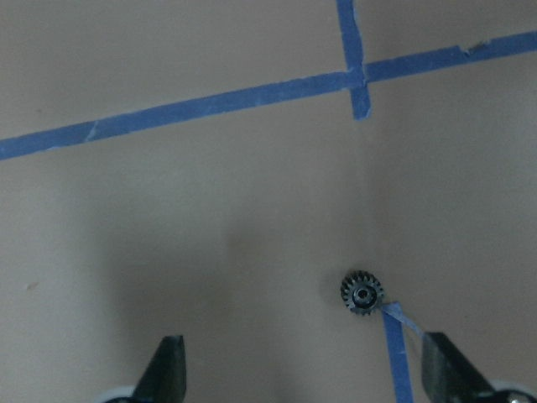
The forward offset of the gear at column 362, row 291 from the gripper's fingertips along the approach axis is 26 millimeters.
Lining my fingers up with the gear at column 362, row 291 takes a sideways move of 31 millimeters to the right.
